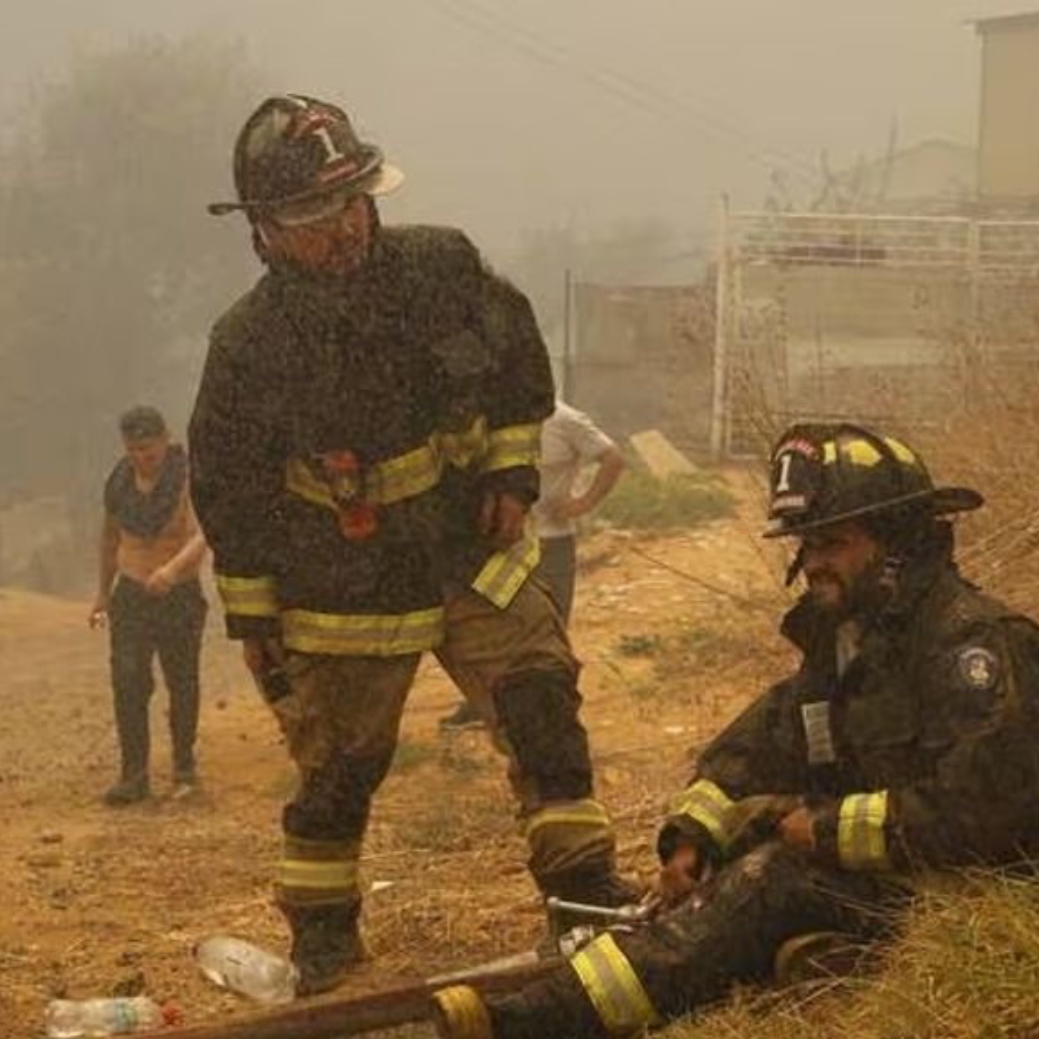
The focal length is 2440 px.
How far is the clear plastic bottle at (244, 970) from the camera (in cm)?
620.3
